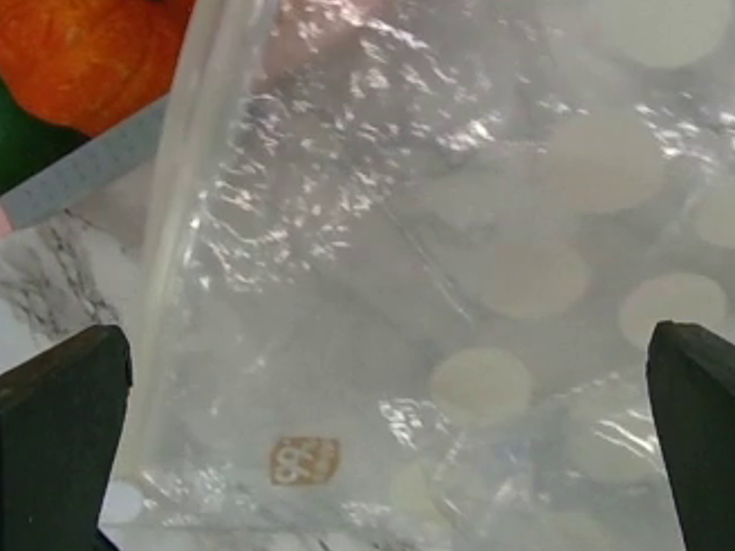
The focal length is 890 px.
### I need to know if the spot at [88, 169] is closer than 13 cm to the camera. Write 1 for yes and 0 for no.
0

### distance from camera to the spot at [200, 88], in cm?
22.0 cm

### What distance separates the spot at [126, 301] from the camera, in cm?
36.5 cm

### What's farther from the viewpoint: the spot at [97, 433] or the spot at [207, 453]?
The spot at [207, 453]

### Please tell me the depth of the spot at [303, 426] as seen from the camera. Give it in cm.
28.5 cm

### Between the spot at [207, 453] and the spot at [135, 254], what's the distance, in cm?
11.4 cm

